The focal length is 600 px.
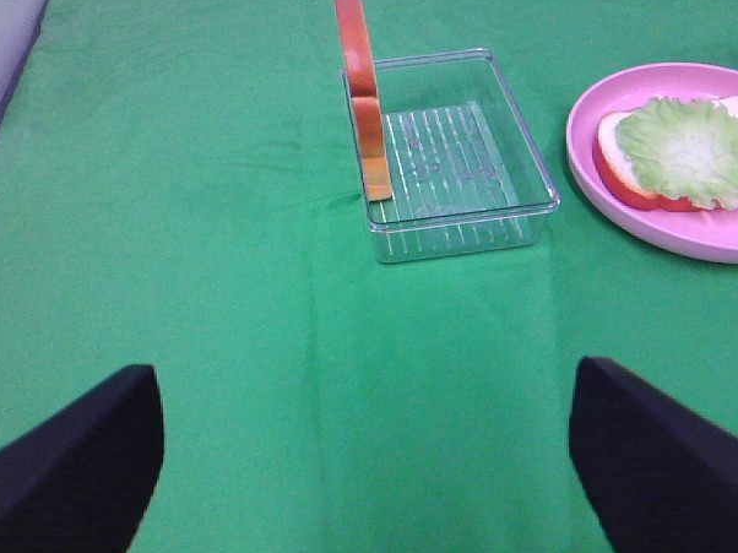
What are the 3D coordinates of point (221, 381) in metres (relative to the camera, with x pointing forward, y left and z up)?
(0.396, 0.096, -0.068)

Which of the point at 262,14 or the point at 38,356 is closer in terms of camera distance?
the point at 38,356

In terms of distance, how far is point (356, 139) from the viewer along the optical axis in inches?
17.12

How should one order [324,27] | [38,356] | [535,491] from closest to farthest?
1. [535,491]
2. [38,356]
3. [324,27]

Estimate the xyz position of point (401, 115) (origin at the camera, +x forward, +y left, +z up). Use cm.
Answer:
(54.6, -3.0, 14.7)

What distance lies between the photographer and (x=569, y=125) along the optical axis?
484 millimetres

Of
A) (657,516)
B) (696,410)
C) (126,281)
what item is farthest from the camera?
(126,281)

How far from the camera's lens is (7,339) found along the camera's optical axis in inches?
16.63

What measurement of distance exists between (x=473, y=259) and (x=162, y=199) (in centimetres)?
25.8

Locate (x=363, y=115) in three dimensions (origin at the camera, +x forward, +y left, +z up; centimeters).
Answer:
(41.4, 0.4, 11.1)

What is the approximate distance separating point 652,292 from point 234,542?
1.022 ft

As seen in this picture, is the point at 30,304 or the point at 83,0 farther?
the point at 83,0

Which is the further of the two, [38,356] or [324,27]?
[324,27]

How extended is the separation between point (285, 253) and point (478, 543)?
236mm

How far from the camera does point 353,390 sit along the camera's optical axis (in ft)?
1.274

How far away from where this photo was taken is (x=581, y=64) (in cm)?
57.9

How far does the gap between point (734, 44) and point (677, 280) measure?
31.1cm

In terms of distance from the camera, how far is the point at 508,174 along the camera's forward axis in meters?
0.494

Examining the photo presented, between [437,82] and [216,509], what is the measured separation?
1.272 feet

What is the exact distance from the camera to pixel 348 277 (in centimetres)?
44.1

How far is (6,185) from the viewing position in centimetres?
51.2

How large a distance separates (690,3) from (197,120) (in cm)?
52.4

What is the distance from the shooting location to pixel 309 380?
39.4 centimetres
